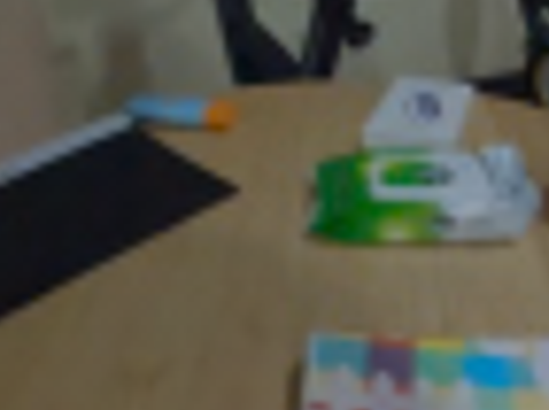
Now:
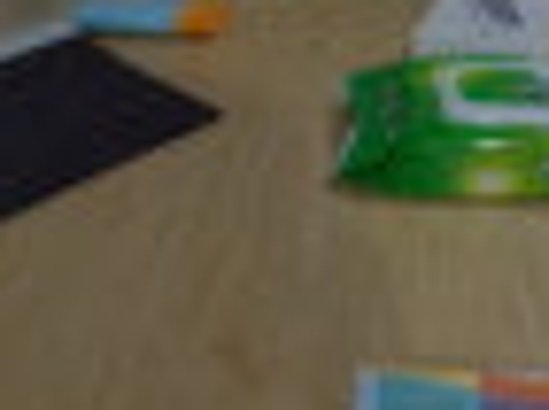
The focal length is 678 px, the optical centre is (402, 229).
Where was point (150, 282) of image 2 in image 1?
[206, 292]
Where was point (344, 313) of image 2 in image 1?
[309, 307]
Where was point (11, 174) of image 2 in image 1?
[111, 229]
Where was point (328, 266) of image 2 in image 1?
[302, 283]
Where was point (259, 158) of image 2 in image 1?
[263, 219]
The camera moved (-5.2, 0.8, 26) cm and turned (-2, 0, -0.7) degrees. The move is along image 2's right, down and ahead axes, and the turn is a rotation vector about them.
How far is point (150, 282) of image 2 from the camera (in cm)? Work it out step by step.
In image 1: (206, 292)
Lens distortion: too large to triangulate
Estimated depth ~ 28.8 cm
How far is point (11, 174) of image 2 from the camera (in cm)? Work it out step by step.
In image 1: (111, 229)
Lens distortion: too large to triangulate
Estimated depth ~ 34.3 cm
